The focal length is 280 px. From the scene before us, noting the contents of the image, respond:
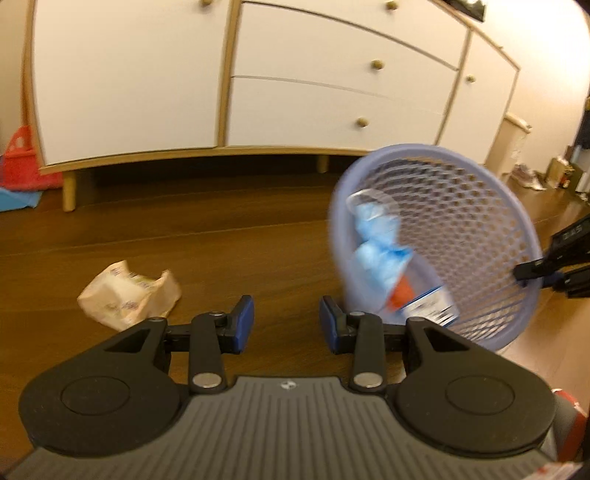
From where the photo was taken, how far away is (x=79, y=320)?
0.30 m

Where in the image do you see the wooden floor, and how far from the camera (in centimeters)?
(221, 255), 46.2 centimeters

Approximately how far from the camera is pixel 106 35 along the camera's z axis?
0.28 m

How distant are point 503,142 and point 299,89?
3.757ft

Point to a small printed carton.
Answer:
(430, 305)

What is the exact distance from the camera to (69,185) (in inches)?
17.62

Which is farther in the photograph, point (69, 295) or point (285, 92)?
point (285, 92)

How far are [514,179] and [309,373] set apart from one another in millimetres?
1944

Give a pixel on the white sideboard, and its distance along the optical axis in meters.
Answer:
(258,85), 0.449 meters

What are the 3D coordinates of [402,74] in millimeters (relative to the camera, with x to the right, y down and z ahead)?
(271, -377, 514)

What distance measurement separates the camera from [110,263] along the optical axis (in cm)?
40.1

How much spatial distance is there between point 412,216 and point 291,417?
0.30 m

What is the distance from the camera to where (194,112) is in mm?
440

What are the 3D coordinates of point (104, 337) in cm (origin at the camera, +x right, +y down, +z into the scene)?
(-24.6, 13.6, 29.7)

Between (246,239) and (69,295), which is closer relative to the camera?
(69,295)

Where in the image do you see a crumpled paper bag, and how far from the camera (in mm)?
(129, 295), 286 mm

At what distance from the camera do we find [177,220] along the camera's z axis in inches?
20.22

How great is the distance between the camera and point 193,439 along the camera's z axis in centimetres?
4.1

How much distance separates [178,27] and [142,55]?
0.07m

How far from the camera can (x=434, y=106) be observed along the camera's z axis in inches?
23.71

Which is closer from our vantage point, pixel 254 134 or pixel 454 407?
pixel 454 407
